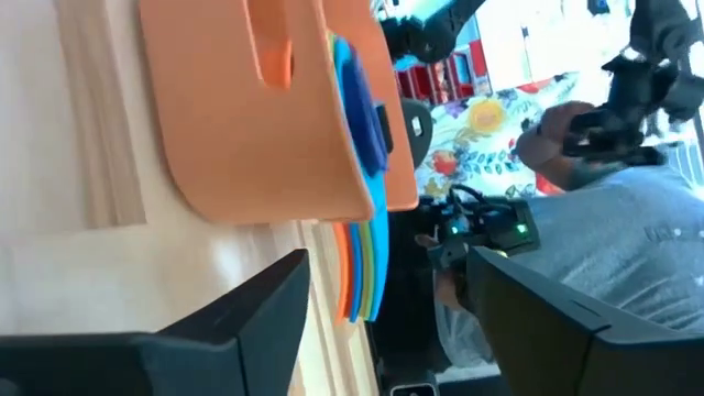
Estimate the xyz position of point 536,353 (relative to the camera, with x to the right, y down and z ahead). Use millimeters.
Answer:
(37, 32, 73)

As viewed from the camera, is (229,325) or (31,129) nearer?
(229,325)

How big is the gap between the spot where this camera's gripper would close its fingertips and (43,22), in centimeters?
13.4

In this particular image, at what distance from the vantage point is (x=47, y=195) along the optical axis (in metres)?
0.102

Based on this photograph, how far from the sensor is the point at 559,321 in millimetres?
65

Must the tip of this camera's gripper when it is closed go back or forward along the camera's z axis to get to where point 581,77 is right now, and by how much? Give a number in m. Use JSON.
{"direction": "forward", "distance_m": 1.827}

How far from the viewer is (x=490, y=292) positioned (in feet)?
0.298

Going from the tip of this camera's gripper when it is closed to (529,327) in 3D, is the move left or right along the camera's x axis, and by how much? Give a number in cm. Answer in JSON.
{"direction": "right", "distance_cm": 2.7}

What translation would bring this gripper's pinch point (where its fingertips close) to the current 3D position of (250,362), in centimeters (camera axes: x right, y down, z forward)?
(-2.8, 0.9, -4.8)

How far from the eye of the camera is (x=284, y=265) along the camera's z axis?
0.092 m

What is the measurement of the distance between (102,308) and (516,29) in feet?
12.337

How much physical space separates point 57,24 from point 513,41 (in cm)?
366.1

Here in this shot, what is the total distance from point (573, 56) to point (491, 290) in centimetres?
370.1

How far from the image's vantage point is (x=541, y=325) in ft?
0.230

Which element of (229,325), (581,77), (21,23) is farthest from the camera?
(581,77)

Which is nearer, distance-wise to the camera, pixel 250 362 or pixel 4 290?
pixel 250 362

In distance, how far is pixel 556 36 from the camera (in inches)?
121.64

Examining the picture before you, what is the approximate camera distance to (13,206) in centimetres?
9.3

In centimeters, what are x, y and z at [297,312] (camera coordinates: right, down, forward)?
(-1.5, 2.8, 8.9)

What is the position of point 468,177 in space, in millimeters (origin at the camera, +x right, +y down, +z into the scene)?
(582, -118, 1836)

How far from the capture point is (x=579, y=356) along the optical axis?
0.060m

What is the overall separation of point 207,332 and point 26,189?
81mm

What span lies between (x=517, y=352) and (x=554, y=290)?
0.054 feet

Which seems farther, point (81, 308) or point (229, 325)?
point (81, 308)

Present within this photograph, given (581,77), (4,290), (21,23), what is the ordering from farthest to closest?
(581,77)
(21,23)
(4,290)

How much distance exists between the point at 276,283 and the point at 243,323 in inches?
0.72

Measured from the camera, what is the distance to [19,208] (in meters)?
0.094
